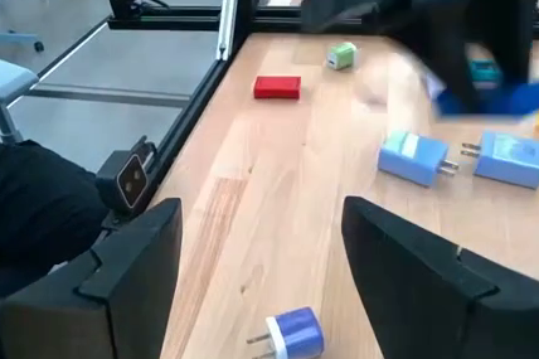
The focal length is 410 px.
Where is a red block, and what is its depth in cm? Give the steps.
Pixel: (273, 86)
Opposite edges: (255, 87), (300, 87)
Size in the image = 300 - 255 = 45 px
Physical size ≈ 6.1 cm
Depth = focal length × physical size / size in the image = 410 × 6.1 / 45 = 55.6 cm
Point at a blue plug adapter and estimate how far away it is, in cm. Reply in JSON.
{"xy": [511, 156], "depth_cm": 38.4}
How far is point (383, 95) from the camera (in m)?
0.54
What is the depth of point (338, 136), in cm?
48.5
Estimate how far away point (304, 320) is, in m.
0.28
